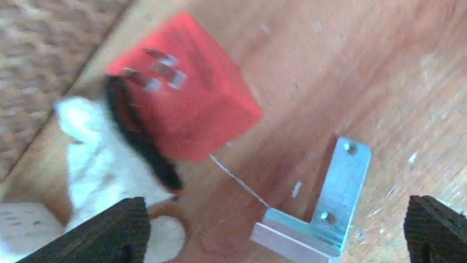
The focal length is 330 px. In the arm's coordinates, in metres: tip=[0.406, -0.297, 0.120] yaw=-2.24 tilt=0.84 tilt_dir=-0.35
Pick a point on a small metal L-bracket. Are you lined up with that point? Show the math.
Small metal L-bracket: pixel (313, 244)
Where the gripper would land, going straight down: (334, 212)
Offset right in the picture ≈ -0.010 m
Offset up in the picture ≈ -0.016 m
Picture right, in the arm's axes = (cos(yaw), sin(yaw)) = (cos(-2.24), sin(-2.24)) = (-0.620, -0.784)
Picture up, in the arm's axes = (-sin(yaw), cos(yaw)) = (0.784, -0.620)
Move = offset right * picture right + offset up * picture up = -0.010 * (-0.620, -0.784) + (-0.016) * (0.784, -0.620) = (-0.006, 0.018) m
Target = tip + move = (0.406, -0.297) + (-0.006, 0.018) = (0.400, -0.279) m
Length of the move = sqrt((-0.006)^2 + 0.018^2) = 0.019 m
Lined up (within 0.02 m)? 0.019 < 0.02, so yes
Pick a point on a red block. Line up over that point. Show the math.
Red block: pixel (192, 95)
Where the gripper would land, going straight down: (334, 212)
Offset right in the picture ≈ -0.059 m
Offset up in the picture ≈ 0.057 m
Picture right, in the arm's axes = (cos(yaw), sin(yaw)) = (cos(-2.24), sin(-2.24)) = (-0.620, -0.784)
Picture up, in the arm's axes = (-sin(yaw), cos(yaw)) = (0.784, -0.620)
Move = offset right * picture right + offset up * picture up = -0.059 * (-0.620, -0.784) + 0.057 * (0.784, -0.620) = (0.081, 0.011) m
Target = tip + move = (0.406, -0.297) + (0.081, 0.011) = (0.487, -0.286) m
Length of the move = sqrt(0.081^2 + 0.011^2) = 0.082 m
Lined up already (within 0.02 m)? 0.082 >= 0.02, so no
